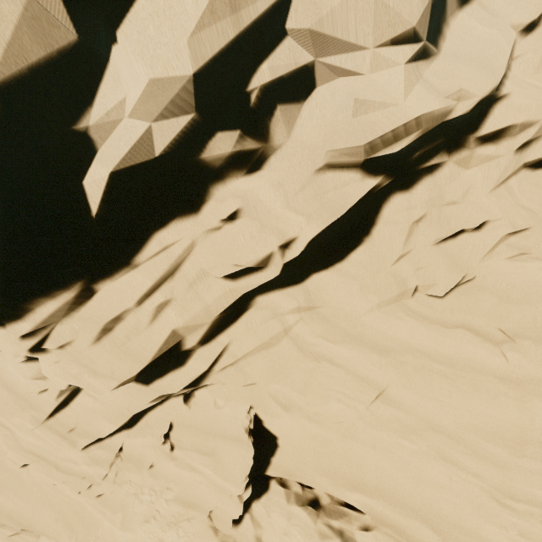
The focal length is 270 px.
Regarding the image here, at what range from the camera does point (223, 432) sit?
923cm

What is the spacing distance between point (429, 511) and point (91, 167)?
11.7 m

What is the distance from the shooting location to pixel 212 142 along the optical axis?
5168 mm

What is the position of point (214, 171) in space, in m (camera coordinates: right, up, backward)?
(-1.22, 2.15, -5.86)

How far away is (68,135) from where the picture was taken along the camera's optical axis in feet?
14.1

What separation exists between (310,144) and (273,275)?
3.20m

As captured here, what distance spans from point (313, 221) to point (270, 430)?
25.7 ft

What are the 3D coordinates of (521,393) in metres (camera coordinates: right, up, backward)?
(7.53, -3.68, -8.16)

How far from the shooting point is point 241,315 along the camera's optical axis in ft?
27.8

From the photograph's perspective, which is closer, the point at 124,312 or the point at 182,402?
the point at 124,312

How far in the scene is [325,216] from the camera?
244 inches

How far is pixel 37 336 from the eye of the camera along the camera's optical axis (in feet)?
22.0

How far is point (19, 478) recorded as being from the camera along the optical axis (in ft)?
39.2

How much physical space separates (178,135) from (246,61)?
1.65 metres

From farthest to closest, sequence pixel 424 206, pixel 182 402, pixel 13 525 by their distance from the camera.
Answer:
pixel 13 525 → pixel 182 402 → pixel 424 206

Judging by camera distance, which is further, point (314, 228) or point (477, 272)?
point (477, 272)

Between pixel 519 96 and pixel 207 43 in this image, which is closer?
pixel 207 43

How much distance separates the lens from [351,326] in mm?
8797

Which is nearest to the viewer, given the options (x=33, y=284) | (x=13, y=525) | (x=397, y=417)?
(x=33, y=284)

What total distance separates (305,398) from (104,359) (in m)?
6.07

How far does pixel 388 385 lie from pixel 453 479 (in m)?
2.80

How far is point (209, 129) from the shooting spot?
16.4 feet

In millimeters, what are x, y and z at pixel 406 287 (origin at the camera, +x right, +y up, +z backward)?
(4259, -517, -8492)
